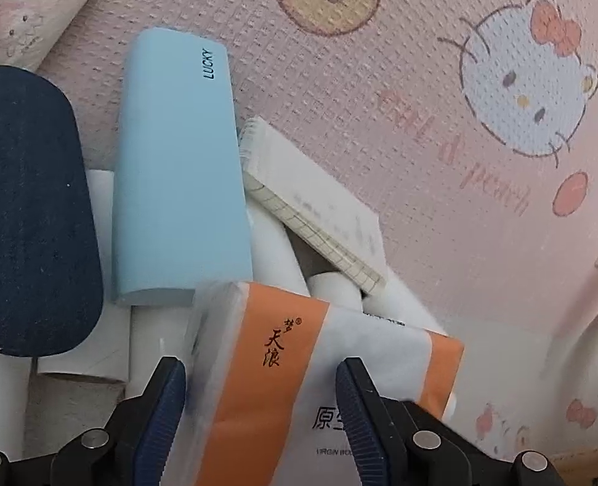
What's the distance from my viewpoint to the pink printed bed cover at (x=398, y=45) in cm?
The photo places the pink printed bed cover at (x=398, y=45) at a depth of 23.1 cm.
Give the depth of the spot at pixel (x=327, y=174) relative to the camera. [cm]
Looking through the camera, the spot at pixel (x=327, y=174) is about 27.3 cm away.
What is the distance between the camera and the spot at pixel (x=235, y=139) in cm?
The spot at pixel (x=235, y=139) appears at a camera distance of 17.3 cm.
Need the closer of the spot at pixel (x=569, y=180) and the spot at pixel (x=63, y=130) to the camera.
Checking the spot at pixel (x=569, y=180) against the spot at pixel (x=63, y=130), the one with less depth is the spot at pixel (x=63, y=130).
